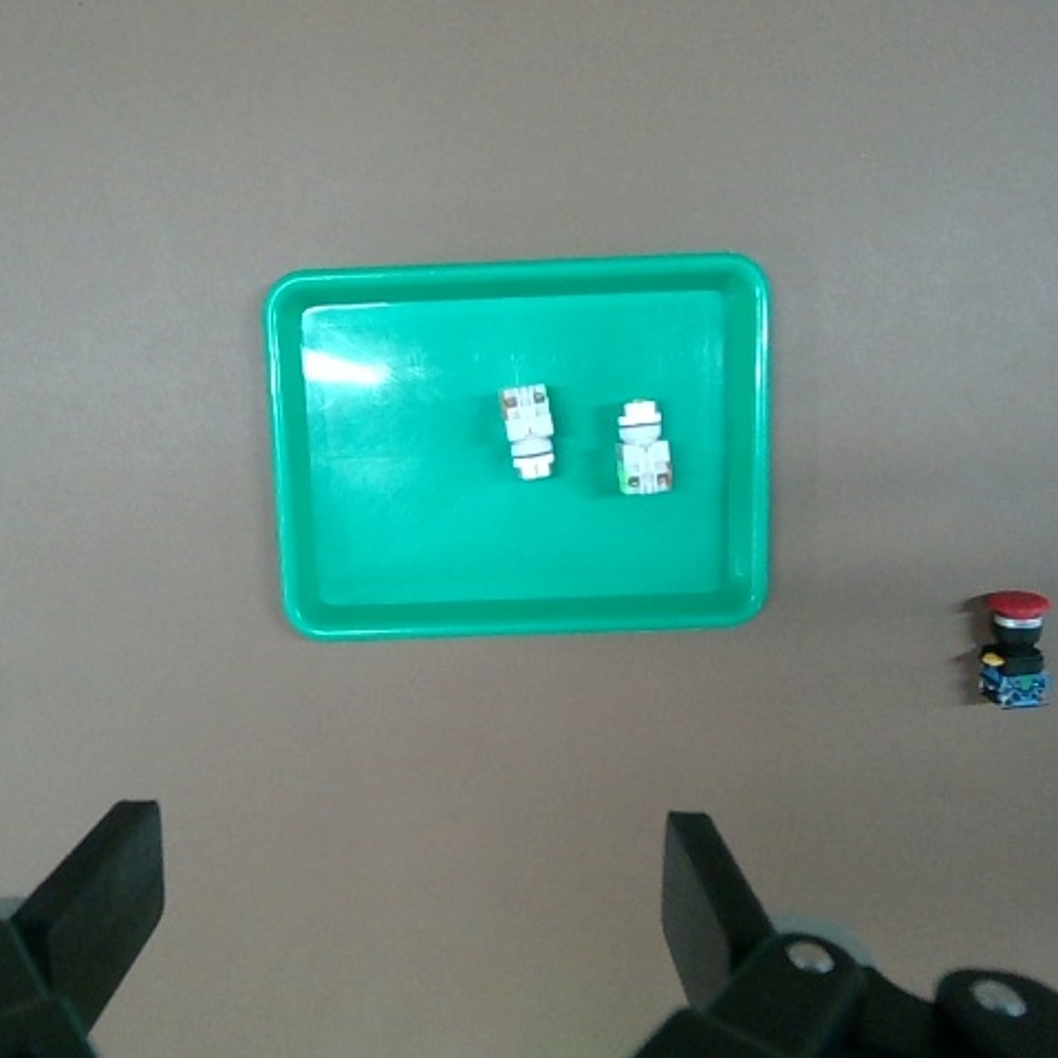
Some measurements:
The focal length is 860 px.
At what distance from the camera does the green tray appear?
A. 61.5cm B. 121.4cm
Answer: A
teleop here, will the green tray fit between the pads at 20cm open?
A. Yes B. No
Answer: B
